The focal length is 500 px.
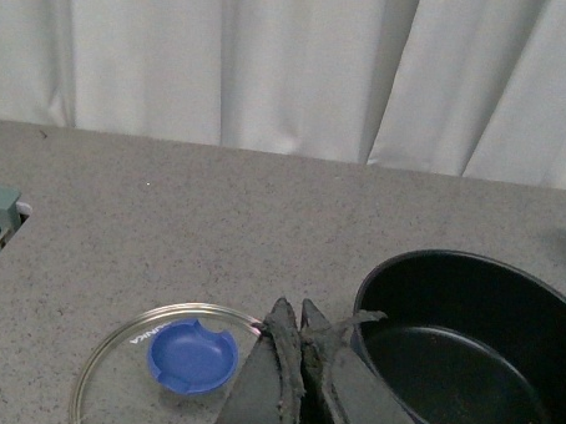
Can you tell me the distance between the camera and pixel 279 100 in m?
0.63

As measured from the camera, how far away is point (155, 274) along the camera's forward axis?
455 millimetres

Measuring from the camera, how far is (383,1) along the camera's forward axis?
54.2cm

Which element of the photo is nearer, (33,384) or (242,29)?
(33,384)

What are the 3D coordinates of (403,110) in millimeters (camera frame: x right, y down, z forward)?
(141, -120, 607)

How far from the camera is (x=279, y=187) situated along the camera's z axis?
0.60m

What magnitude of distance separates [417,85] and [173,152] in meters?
0.31

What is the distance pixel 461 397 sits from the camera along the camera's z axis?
38.4cm

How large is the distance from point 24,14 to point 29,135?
0.15 m

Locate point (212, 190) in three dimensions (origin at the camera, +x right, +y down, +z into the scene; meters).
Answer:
(-0.083, -0.025, 0.581)

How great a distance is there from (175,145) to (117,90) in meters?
0.10

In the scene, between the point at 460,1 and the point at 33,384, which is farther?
the point at 460,1

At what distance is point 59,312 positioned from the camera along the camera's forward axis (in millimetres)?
405

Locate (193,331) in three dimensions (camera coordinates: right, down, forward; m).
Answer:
(-0.062, 0.082, 0.339)

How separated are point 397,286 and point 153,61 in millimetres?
402

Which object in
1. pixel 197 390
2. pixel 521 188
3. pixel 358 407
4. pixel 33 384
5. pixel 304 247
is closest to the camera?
pixel 358 407

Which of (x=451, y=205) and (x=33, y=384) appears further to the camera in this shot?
(x=451, y=205)

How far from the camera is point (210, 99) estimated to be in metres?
0.62

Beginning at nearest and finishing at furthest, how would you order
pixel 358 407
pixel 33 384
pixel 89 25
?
pixel 358 407, pixel 33 384, pixel 89 25

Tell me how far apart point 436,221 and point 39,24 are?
53.2cm

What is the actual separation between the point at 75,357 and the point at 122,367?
40mm

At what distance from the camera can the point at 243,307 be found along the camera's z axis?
434mm

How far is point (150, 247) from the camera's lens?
486 millimetres
